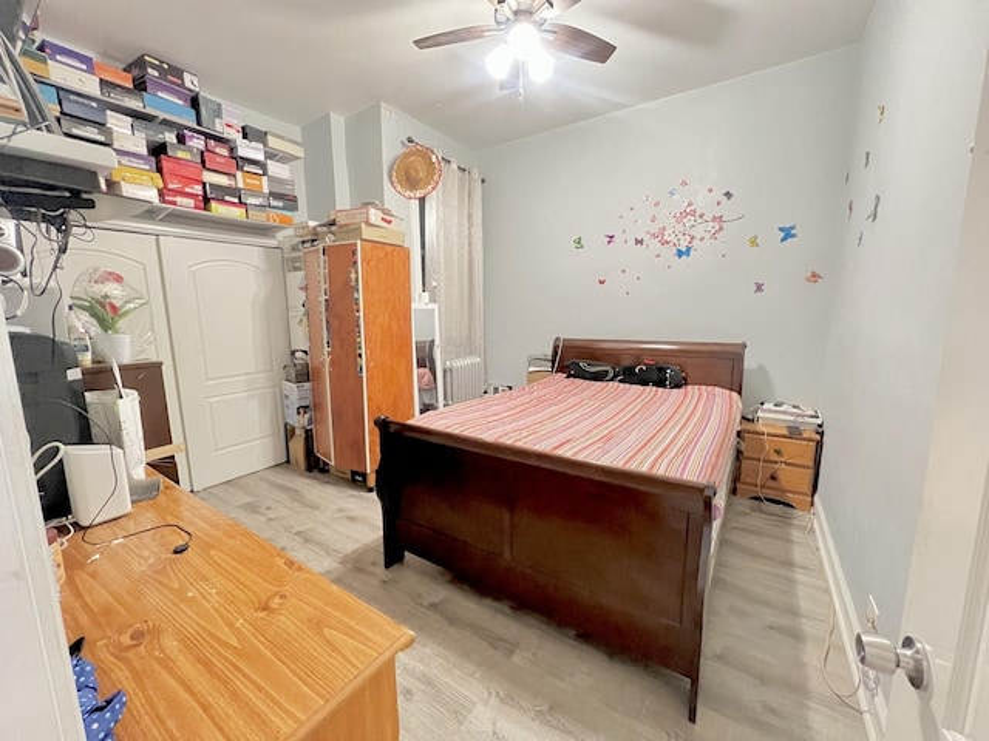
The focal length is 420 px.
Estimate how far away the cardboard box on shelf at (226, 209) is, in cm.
273.8
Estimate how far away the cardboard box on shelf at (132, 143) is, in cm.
231.8
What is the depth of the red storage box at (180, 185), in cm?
253.5
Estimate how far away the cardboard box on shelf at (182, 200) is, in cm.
253.8
